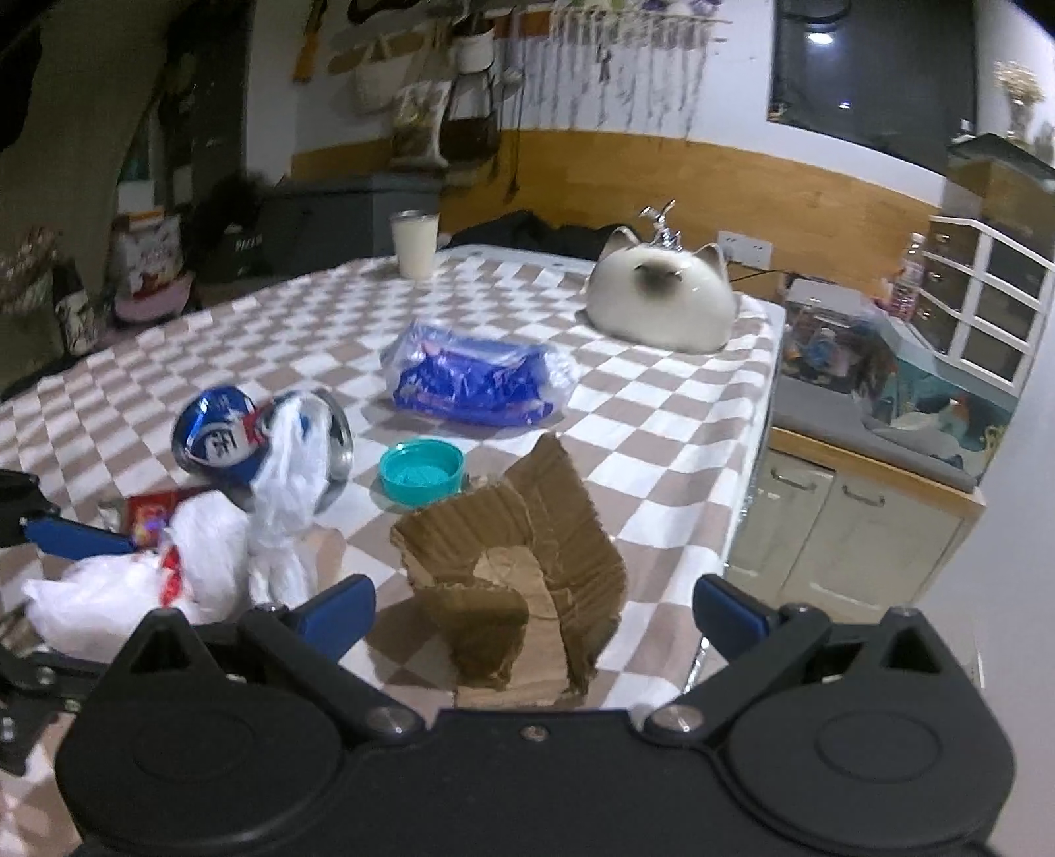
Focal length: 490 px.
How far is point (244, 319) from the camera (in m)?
0.557
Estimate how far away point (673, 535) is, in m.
0.253
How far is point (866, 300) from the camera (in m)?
1.036
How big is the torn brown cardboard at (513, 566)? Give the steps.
Real size ≈ 8.7 cm
Opposite edges: (480, 487), (565, 689)
Apparent size = √((565 − 480)² + (689 − 487)²) = 219 px
